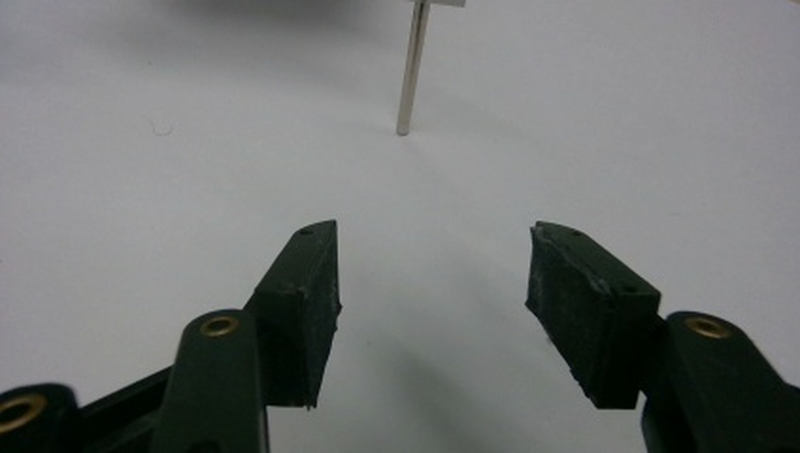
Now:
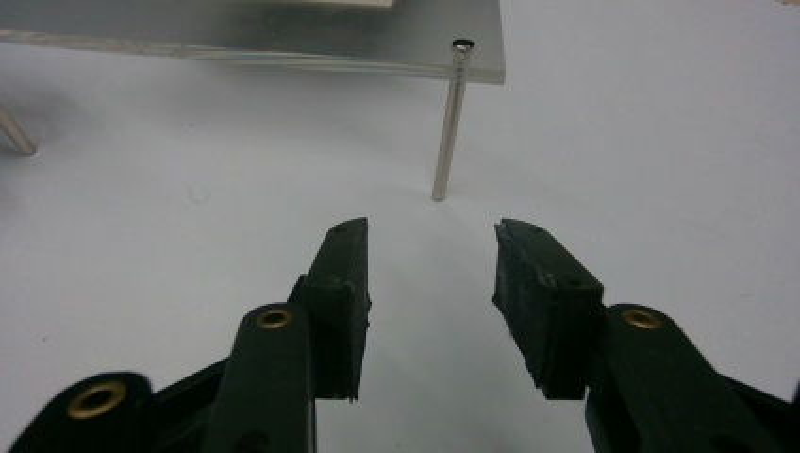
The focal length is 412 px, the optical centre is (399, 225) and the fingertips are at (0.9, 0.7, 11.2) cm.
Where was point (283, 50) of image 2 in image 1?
out of view
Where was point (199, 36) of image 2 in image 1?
out of view
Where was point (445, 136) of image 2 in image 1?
[408, 69]
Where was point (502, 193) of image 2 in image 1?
[466, 131]
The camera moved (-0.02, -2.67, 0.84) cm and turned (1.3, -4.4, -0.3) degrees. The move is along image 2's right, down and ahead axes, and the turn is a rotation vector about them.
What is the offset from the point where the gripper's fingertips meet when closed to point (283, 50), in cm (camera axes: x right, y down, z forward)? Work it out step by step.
Match in image 1: out of view, so can't triangulate
Estimated depth ~ 14.1 cm
Right of the camera = (x - centre x) * depth / focal length = (283 - 399) * 14.1 / 412 = -4.0 cm
Down from the camera = (y - centre y) * depth / focal length = (50 - 225) * 14.1 / 412 = -6.0 cm
Offset = (right, down, depth) - fingertips = (-4.0, -6.0, 14.1) - (0.9, 0.7, 11.2) = (-4.9, -6.7, 2.9) cm
Between the fingers? no
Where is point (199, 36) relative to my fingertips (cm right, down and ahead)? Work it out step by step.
Match in image 1: out of view, so can't triangulate
Estimated depth ~ 14.7 cm
Right of the camera = (x - centre x) * depth / focal length = (199 - 399) * 14.7 / 412 = -7.1 cm
Down from the camera = (y - centre y) * depth / focal length = (36 - 225) * 14.7 / 412 = -6.7 cm
Offset = (right, down, depth) - fingertips = (-7.1, -6.7, 14.7) - (0.9, 0.7, 11.2) = (-8.0, -7.4, 3.5) cm
Between the fingers? no
